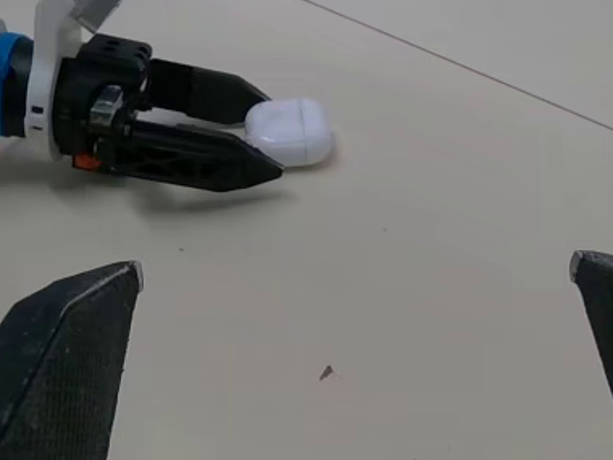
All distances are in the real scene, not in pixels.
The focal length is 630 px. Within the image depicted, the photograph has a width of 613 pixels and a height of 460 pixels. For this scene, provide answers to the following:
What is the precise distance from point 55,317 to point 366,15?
1.541 feet

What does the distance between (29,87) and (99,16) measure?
4.4cm

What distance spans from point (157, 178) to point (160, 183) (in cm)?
2.0

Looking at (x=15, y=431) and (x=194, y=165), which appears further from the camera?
(x=194, y=165)

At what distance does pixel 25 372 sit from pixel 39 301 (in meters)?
0.015

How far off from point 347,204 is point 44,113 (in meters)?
0.141

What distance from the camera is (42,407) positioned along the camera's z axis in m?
0.067

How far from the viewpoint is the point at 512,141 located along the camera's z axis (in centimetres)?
32.5

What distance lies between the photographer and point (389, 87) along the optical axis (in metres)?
0.386

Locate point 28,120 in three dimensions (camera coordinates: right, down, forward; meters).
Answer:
(-0.124, -0.049, 0.279)

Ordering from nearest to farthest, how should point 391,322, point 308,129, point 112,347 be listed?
point 112,347 → point 391,322 → point 308,129

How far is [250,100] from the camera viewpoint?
34.8 centimetres

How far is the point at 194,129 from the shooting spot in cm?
28.8

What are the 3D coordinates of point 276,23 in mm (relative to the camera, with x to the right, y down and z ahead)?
(-23, -161, 489)

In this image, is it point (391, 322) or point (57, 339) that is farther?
point (391, 322)

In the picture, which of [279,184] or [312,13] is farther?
[312,13]

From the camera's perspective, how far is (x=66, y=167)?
33.0 cm

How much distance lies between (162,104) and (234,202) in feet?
0.293

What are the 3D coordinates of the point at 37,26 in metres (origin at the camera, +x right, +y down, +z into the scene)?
(-0.117, -0.089, 0.272)

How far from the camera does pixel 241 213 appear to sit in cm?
28.5

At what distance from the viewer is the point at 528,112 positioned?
1.156ft

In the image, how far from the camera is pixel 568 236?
0.259 meters

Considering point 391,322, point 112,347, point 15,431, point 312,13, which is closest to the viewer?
point 15,431
